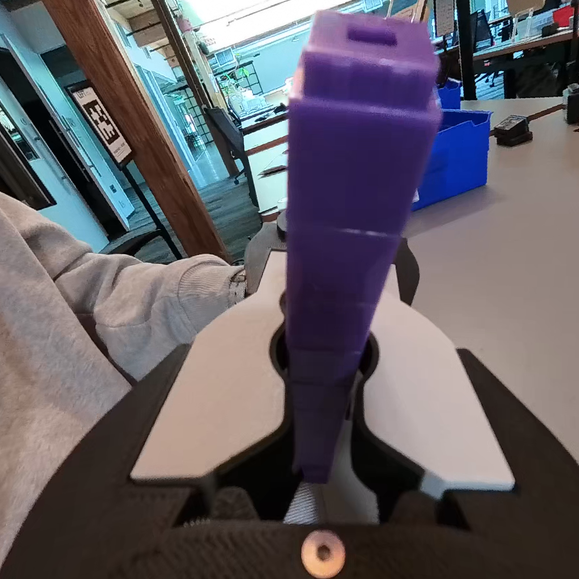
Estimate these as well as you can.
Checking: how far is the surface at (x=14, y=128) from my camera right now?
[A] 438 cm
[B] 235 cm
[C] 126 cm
A
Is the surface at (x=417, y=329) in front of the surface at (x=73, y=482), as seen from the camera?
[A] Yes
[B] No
B
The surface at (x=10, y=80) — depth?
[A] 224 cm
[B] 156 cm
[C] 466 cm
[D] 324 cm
C
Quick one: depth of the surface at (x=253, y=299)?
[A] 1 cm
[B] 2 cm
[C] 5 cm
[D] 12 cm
D
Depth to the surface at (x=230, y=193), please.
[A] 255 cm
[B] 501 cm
B
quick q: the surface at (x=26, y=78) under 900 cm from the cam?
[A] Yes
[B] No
A
